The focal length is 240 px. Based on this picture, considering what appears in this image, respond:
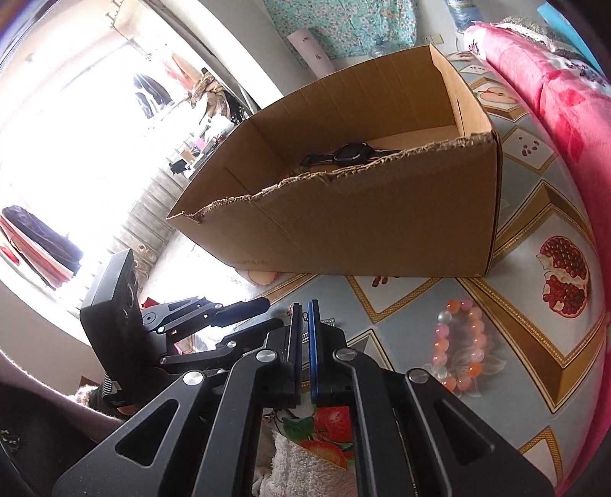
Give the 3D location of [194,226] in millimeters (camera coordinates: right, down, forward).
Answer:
(-107, -26, 215)

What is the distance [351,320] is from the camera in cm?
17.5

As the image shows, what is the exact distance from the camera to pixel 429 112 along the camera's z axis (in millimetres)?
222

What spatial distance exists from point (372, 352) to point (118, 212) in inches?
101.19

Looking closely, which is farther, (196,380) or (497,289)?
(497,289)

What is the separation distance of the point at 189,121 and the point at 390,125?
2.58 meters

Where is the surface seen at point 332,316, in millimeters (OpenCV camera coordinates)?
(24, 52, 187)

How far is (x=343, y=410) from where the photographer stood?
5.32 inches

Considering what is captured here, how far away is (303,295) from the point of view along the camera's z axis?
0.710ft

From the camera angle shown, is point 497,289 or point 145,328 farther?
point 145,328

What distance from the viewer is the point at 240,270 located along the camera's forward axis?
29.6 centimetres

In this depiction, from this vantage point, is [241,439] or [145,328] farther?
[145,328]

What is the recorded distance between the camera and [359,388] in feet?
0.20

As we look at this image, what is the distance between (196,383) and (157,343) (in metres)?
0.14

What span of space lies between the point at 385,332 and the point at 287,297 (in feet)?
0.34

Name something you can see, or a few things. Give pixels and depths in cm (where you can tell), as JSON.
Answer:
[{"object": "bright window", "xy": [76, 134]}, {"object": "open brown box", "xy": [343, 214], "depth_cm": 12.6}, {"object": "dark watch", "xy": [349, 153], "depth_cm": 27.8}]

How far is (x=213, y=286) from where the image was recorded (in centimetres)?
31.4

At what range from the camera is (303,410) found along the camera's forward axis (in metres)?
0.15
